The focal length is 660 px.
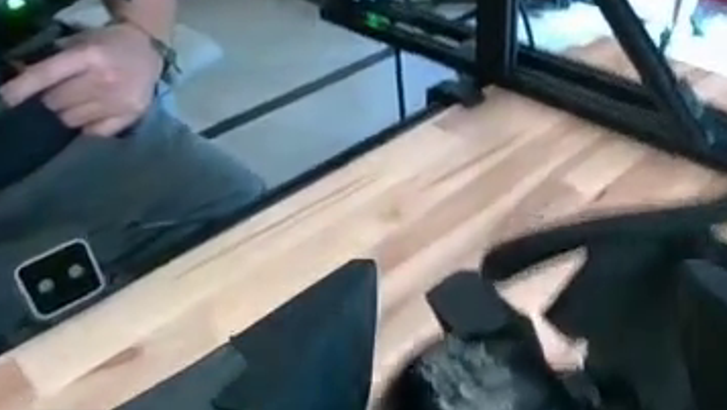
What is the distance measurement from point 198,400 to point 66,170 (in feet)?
1.909

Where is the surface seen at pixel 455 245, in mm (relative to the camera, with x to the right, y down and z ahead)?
(68, 30, 479)

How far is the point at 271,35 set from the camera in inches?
101.25

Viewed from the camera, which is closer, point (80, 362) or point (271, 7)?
point (80, 362)

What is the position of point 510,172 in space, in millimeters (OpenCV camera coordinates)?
(126, -28, 549)

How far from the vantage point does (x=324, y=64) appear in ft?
7.650

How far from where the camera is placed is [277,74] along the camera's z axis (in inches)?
90.44

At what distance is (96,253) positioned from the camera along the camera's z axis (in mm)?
477

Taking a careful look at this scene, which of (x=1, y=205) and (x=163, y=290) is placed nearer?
(x=163, y=290)

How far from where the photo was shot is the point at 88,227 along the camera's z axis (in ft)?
1.933

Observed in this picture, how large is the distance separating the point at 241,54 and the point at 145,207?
193.4 centimetres

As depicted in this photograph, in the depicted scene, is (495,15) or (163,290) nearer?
(163,290)

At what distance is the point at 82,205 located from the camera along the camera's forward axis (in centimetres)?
59.5

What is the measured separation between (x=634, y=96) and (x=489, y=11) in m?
0.164

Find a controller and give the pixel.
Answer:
(7, 11)

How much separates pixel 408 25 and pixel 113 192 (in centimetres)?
38.0

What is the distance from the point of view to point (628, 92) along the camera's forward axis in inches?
23.38

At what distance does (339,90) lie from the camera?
2158 millimetres
